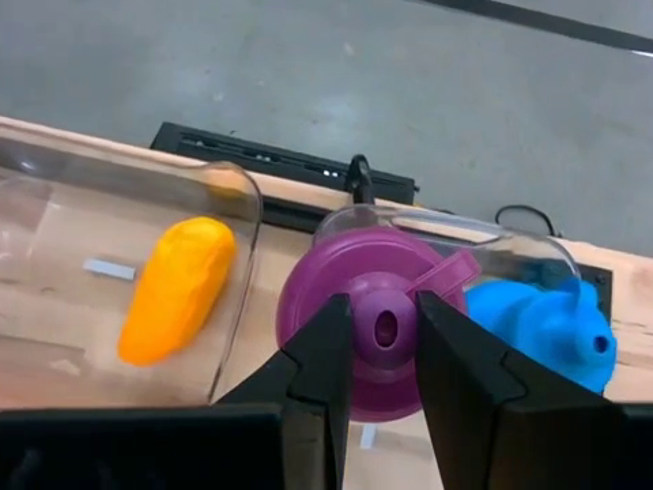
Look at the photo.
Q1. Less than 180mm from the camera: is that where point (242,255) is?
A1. no

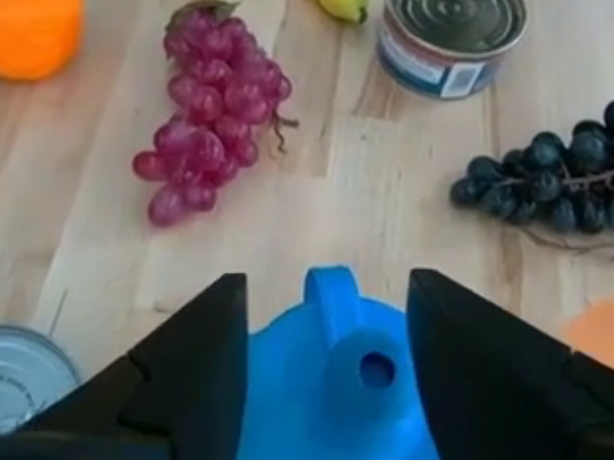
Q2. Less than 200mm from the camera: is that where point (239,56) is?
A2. no

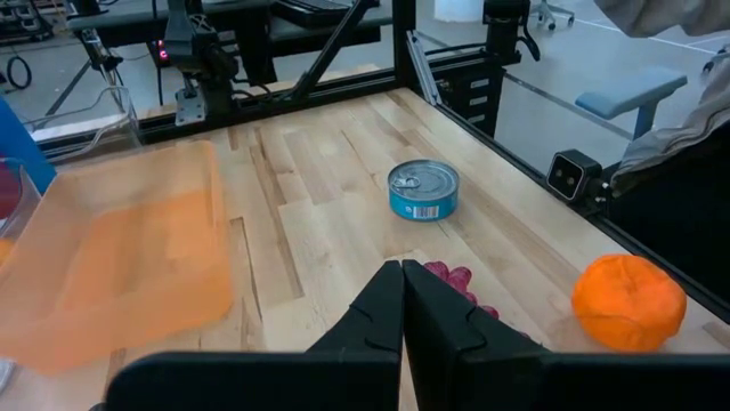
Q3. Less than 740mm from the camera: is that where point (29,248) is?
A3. yes

